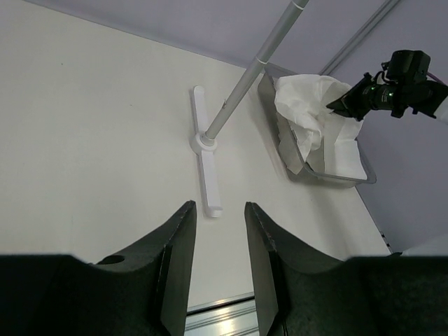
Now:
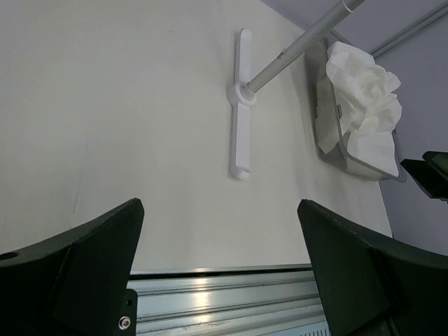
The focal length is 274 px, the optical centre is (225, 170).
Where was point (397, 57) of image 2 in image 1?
[344, 73]
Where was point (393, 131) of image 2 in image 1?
[356, 139]
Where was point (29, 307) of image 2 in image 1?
on the gripper
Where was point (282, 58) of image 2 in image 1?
[226, 107]
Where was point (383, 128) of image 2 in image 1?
[343, 139]
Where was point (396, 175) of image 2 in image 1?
[365, 178]
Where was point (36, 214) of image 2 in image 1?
hidden
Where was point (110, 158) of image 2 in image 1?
[92, 227]
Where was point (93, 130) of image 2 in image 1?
[74, 207]
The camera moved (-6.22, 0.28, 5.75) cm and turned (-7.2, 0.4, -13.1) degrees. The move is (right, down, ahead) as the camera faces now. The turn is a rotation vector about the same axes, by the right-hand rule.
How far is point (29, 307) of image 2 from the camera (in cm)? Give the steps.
Same point in image 1: it moves with the camera, so can't triangulate
Depth ≈ 6.4 cm
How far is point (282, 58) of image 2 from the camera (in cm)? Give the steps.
Same point in image 1: (226, 107)
Lens distortion: small
Without the rotation = (226, 107) rotated by (7.2, -0.4, 13.1) degrees = (243, 72)
Parallax in x = 243 - 282 = -39 px
Pixels from centre = 243 - 225 = 18 px
Depth = (focal length * move right - pixels from centre * move ahead) / parallax = (274 * (-6.22) - 18 * 5.75) / (-39) = (-1704.28 - 103.5) / (-39) = -1807.78 / (-39) = 46.4 cm
